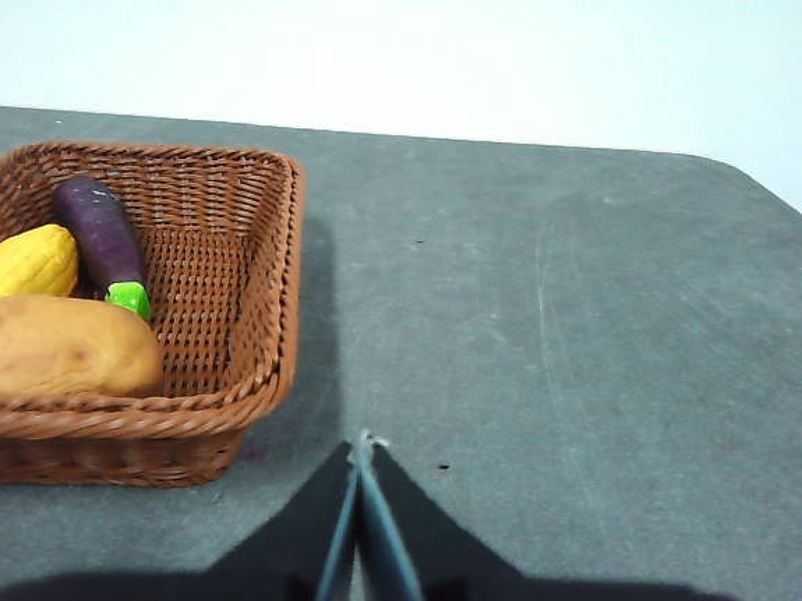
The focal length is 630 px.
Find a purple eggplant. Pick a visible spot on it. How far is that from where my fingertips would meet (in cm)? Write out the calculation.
Where the fingertips would meet: at (366, 453), depth ~ 13.4 cm
Purple eggplant: at (87, 208), depth ~ 37.4 cm
Forward = object depth - fingertip depth = 37.4 - 13.4 = 24.0 cm
Right of the fingertips ~ -16.6 cm
Down from the fingertips ~ -10.0 cm
Straight-line distance = sqrt(forward**2 + right**2 + down**2) = sqrt(24.0**2 + (-16.6)**2 + (-10.0)**2) = 30.8 cm
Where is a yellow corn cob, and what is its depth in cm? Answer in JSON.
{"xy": [35, 261], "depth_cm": 32.2}
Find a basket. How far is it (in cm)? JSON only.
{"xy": [214, 215], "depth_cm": 44.9}
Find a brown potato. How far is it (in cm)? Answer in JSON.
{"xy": [16, 345], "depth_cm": 23.6}
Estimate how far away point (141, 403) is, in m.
0.220
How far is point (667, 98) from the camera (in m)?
0.692
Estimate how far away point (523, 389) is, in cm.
34.8
